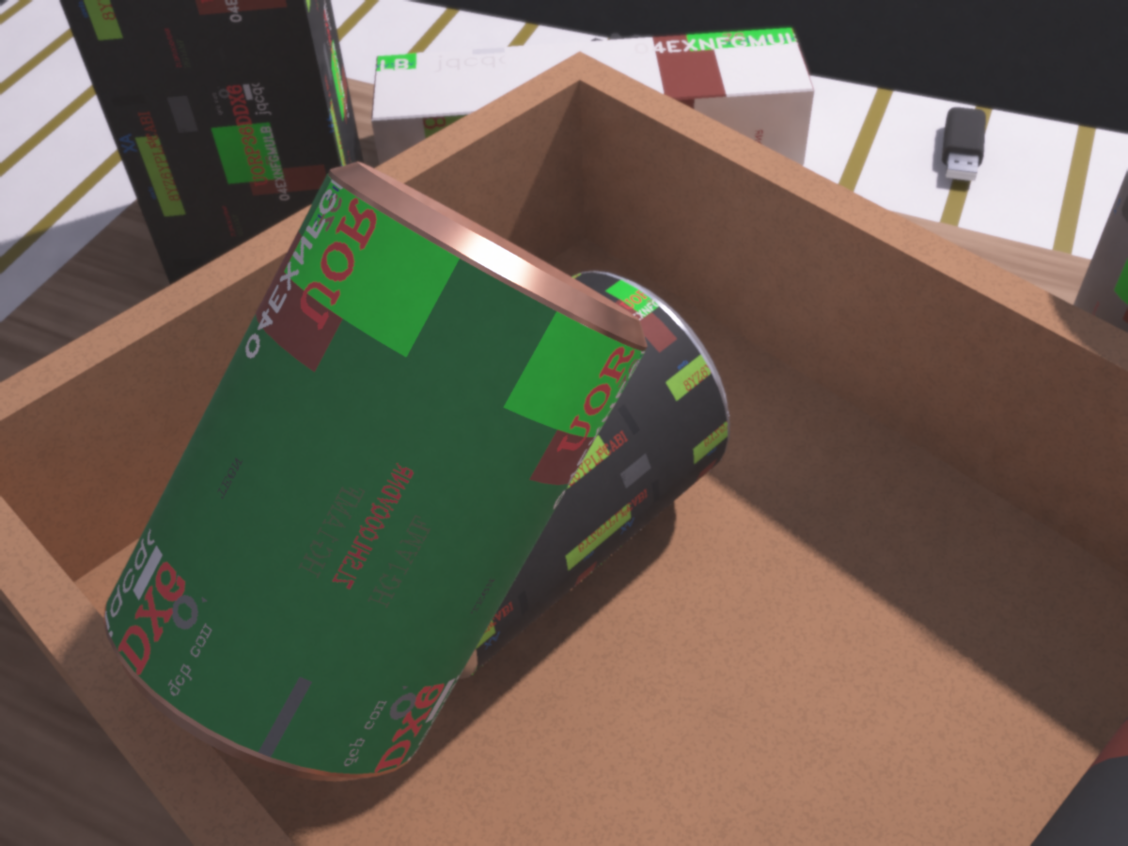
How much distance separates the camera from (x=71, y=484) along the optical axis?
34.4cm

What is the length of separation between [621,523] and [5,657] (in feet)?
0.630

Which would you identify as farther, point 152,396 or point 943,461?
point 943,461

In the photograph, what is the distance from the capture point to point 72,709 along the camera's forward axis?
34.0 cm

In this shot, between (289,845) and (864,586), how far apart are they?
19.2 centimetres

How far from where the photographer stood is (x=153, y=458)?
1.188 ft

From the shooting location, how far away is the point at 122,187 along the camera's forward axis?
1.658 feet

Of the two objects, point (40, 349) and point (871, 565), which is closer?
point (871, 565)

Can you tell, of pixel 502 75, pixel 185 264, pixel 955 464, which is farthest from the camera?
pixel 502 75

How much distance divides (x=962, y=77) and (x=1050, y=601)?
23.75 inches

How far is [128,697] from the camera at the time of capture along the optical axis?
0.847 ft

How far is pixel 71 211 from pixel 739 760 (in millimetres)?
361

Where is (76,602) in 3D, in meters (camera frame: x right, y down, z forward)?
(-0.115, 0.042, 0.275)

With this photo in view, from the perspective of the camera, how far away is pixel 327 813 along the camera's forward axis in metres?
0.314

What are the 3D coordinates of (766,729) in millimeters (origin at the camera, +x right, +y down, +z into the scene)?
(56, 86, 325)

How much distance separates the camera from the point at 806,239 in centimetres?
37.3

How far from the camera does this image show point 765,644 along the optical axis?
1.124 ft

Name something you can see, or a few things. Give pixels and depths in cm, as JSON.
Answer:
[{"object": "can", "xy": [365, 483], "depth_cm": 21.1}]
